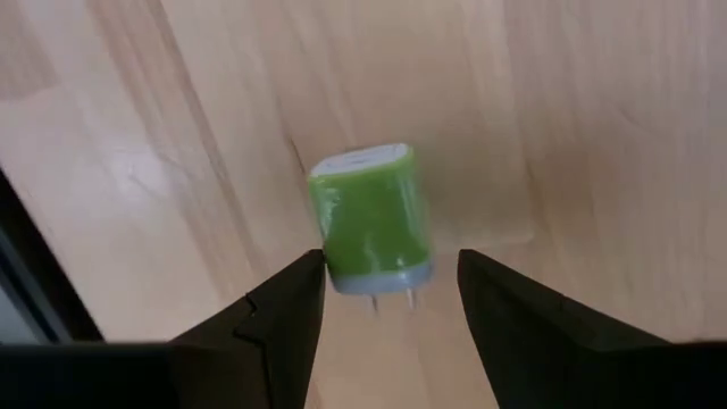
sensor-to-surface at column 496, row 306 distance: 8.2 cm
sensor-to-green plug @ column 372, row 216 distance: 9.4 cm
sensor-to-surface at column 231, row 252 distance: 13.7 cm
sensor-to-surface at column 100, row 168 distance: 13.3 cm
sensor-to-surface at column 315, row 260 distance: 9.6 cm
